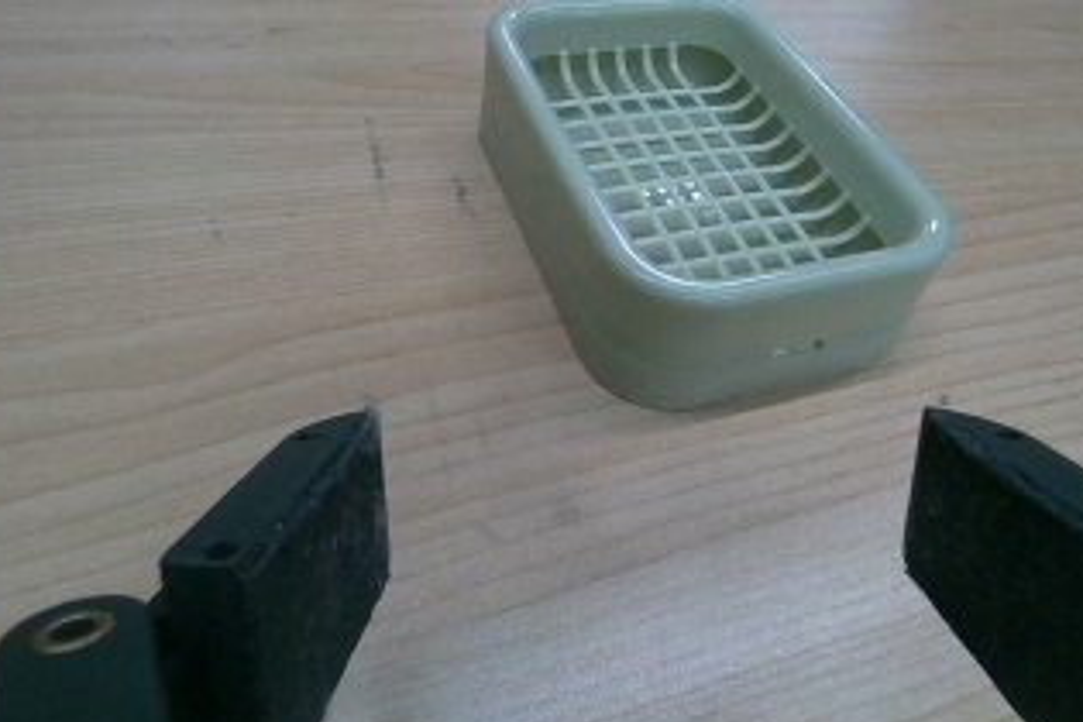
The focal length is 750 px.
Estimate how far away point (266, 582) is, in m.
0.067
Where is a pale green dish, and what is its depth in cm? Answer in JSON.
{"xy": [734, 228], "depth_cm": 18.2}
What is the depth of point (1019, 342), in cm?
19.5
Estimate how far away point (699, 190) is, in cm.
19.1
